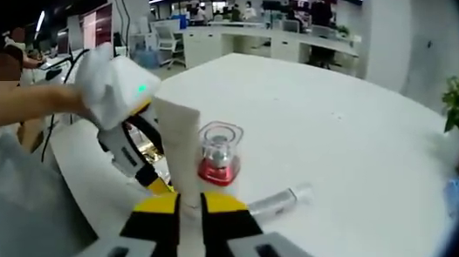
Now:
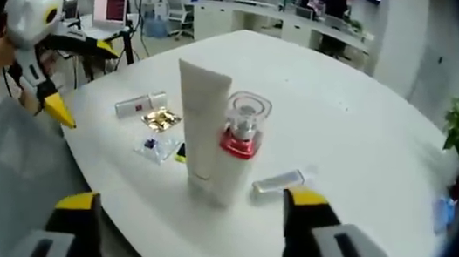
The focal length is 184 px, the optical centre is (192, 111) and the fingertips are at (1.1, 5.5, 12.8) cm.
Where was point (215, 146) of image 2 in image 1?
[196, 177]
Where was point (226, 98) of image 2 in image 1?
[197, 131]
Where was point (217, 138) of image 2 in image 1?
[195, 168]
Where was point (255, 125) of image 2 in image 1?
[229, 153]
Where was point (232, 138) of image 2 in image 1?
[209, 167]
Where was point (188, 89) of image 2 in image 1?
[163, 125]
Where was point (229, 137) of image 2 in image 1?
[206, 167]
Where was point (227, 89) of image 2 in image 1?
[196, 122]
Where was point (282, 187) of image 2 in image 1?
[272, 207]
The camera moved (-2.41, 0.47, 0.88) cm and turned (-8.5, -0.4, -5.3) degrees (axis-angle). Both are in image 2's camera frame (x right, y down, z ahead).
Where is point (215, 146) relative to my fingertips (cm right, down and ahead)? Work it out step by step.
Match in image 1: (196, 177)
Lens distortion: small
Without the rotation = (196, 177) rotated by (8.5, 0.4, 5.3) degrees = (192, 148)
Shift in x = 192 − 215 = -23 px
Pixels from centre = 192 − 192 = 0 px
Depth = (focal length × move right − pixels from centre × move ahead) / shift = (184 × (-2.41) − 0 × 0.88) / (-23) = (-443.44 − 0) / (-23) = -443.44 / (-23) = 19.3 cm
Right of the camera ≈ 2.5 cm
Down from the camera ≈ 3.8 cm
From the fingertips = (right, down, depth) − fingertips = (2.5, 3.8, 19.3) − (1.1, 5.5, 12.8) = (1.4, -1.7, 6.5) cm
Would closing now pinch that exact spot? no
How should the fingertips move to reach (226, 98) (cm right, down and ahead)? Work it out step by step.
Match in image 1: (197, 131)
Lens distortion: small
Without the rotation = (197, 131) rotated by (8.5, 0.4, 5.3) degrees = (198, 104)
Shift in x = 198 − 226 = -28 px
Pixels from centre = 198 − 192 = 6 px
Depth = (focal length × move right − pixels from centre × move ahead) / shift = (184 × (-2.41) − 6 × 0.88) / (-28) = (-443.44 − 5.28) / (-28) = -448.72 / (-28) = 16.0 cm
Right of the camera = (x − centre x) × depth / focal length = (226 − 192) × 16.0 / 184 = 3.0 cm
Down from the camera = (y − centre y) × depth / focal length = (98 − 111) × 16.0 / 184 = -1.1 cm
From the fingertips = (right, down, depth) − fingertips = (3.0, -1.1, 16.0) − (1.1, 5.5, 12.8) = (1.9, -6.6, 3.2) cm
Would closing now pinch that exact spot? no
